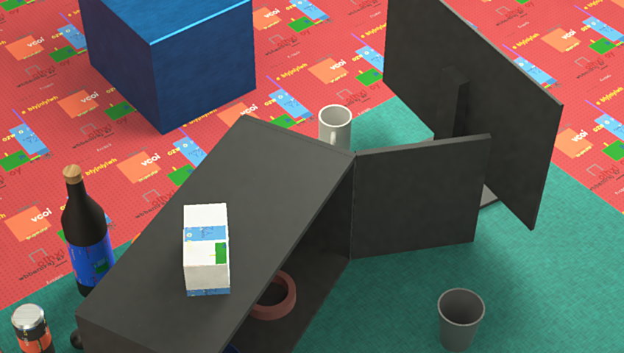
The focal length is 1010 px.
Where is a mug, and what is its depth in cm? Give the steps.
Pixel: (335, 126)
Endpoints: (318, 127), (351, 127)
Span in pixels = 351 − 318 = 33 px
Actual span ≈ 6.7 cm
Distance from the camera = focal length × actual span / span in pixels = 1010 × 6.7 / 33 = 205.1 cm
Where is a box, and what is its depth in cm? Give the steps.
Pixel: (206, 250)
Endpoints: (204, 204), (207, 294)
Span in pixels = √((207 − 204)² + (294 − 204)²) = 90 px
Actual span ≈ 13.9 cm
Distance from the camera = focal length × actual span / span in pixels = 1010 × 13.9 / 90 = 156.0 cm
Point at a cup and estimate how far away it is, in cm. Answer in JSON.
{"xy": [459, 312], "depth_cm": 180.6}
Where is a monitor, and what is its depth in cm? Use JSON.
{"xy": [473, 98], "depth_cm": 189.8}
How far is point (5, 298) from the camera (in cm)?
274.9
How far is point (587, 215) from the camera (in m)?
2.026
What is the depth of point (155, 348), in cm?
145.8
